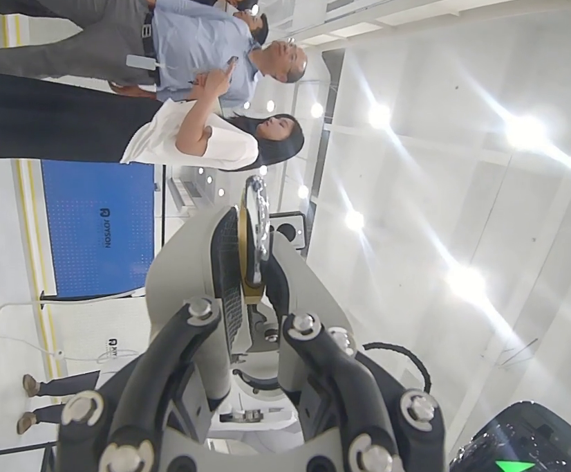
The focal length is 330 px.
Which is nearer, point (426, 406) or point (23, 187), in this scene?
point (426, 406)

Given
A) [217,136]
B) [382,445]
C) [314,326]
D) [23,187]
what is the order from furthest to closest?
[23,187] > [217,136] > [314,326] > [382,445]

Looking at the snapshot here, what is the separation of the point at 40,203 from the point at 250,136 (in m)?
2.425

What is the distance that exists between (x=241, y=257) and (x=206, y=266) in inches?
0.73

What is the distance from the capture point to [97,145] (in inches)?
47.96

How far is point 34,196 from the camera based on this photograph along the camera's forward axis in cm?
266.8

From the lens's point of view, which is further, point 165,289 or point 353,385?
point 165,289

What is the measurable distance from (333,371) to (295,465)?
2.4cm

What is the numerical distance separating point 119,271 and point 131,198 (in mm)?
789

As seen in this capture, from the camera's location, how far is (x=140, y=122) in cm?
125.0

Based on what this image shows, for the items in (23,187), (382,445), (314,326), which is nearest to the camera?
(382,445)

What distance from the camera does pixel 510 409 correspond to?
514 mm

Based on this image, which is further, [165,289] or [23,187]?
[23,187]

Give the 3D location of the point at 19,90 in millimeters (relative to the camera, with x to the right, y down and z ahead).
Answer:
(-913, -504, 1041)

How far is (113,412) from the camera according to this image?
0.070 m

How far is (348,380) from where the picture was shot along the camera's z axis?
78 mm

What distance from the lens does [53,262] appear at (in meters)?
2.924

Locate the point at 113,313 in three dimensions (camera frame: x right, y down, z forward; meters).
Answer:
(-1.855, 0.830, 3.388)

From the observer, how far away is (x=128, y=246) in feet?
10.223

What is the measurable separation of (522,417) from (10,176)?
125.73 inches

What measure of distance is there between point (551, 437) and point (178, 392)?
612 mm

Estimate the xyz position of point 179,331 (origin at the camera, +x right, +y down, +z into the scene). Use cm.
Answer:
(-2.8, 2.5, 8.5)

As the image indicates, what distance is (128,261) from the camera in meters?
3.180
